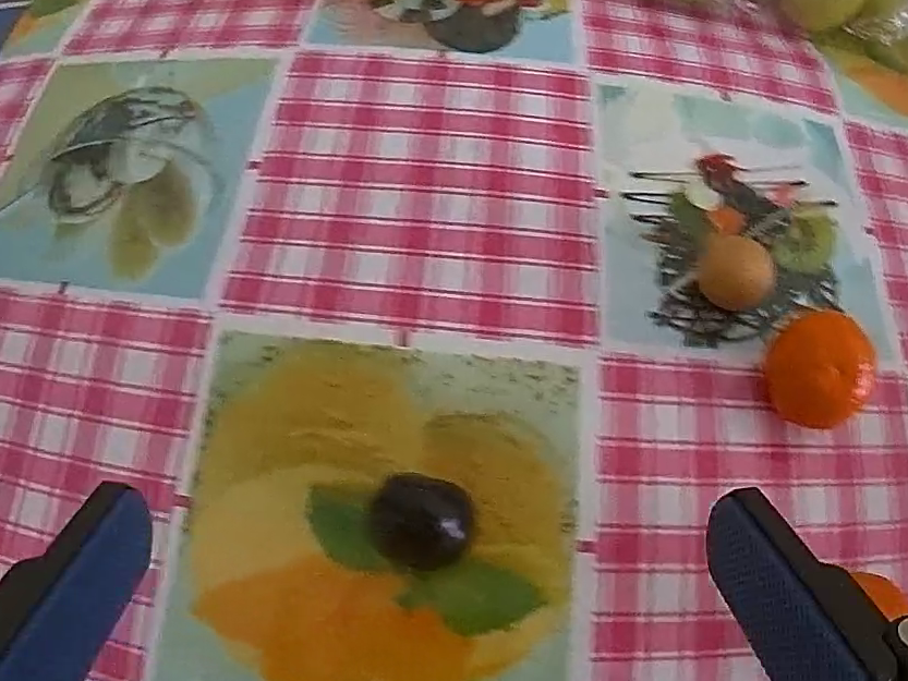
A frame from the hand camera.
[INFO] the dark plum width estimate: 2.9 cm
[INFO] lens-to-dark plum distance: 15.9 cm
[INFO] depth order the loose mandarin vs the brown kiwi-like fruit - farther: The brown kiwi-like fruit
